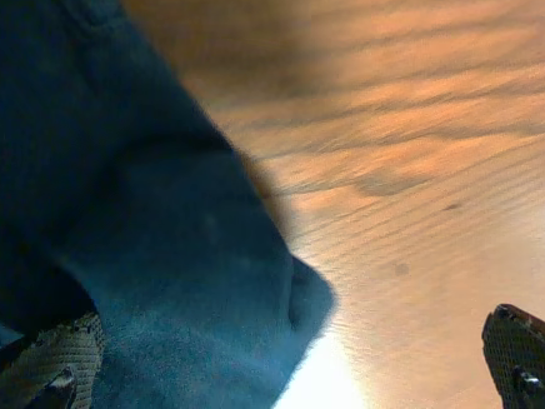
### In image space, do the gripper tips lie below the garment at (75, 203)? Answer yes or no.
yes

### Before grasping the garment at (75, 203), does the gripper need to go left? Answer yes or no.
yes

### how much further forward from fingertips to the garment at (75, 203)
approx. 3.6 cm

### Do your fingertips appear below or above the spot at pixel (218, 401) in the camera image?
above

